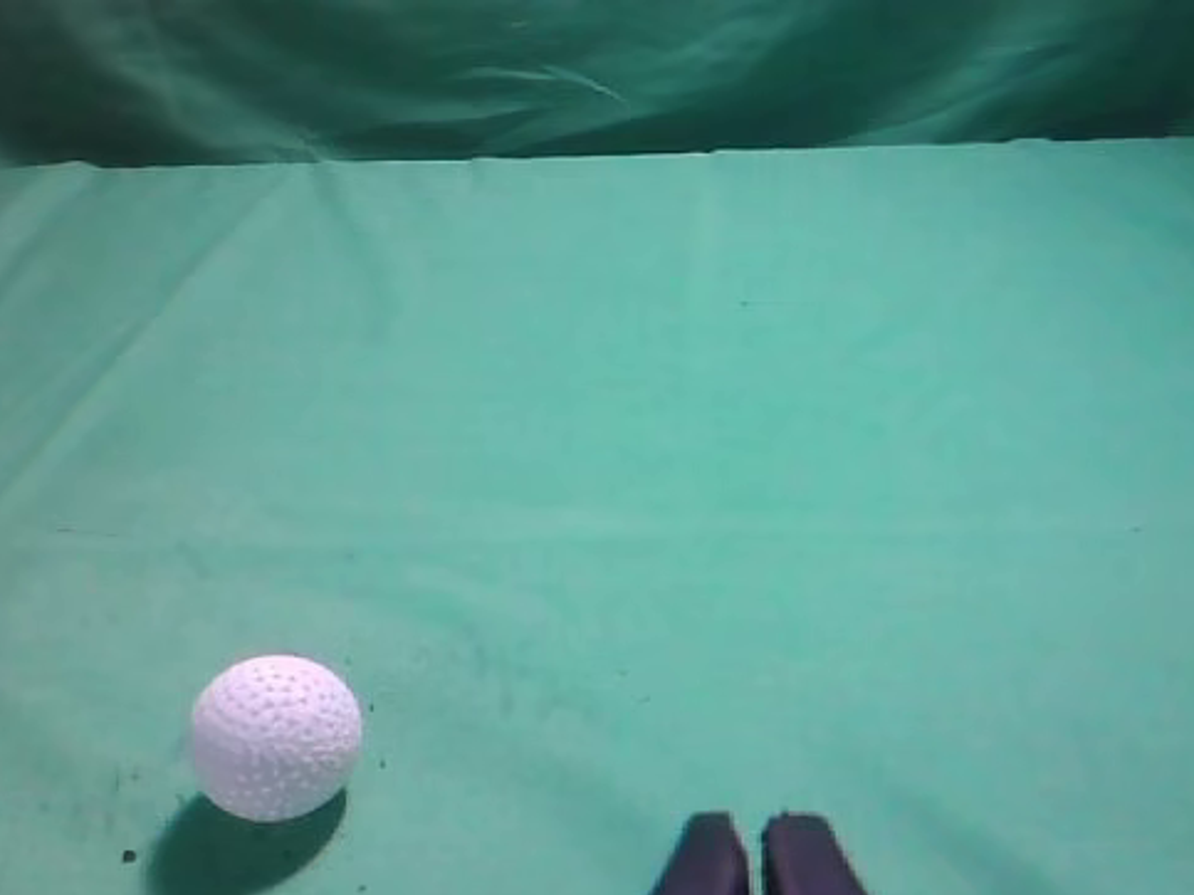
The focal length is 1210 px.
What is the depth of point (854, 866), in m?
0.263
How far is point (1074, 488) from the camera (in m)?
0.351
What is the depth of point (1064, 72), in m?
0.515
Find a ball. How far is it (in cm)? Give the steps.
Location: (280, 728)
Endpoints: (276, 656), (276, 819)
Span in the image = 819 - 656 = 163 px
True span ≈ 3.6 cm
Distance from the camera = focal length × true span / span in the image = 1210 × 3.6 / 163 = 26.7 cm
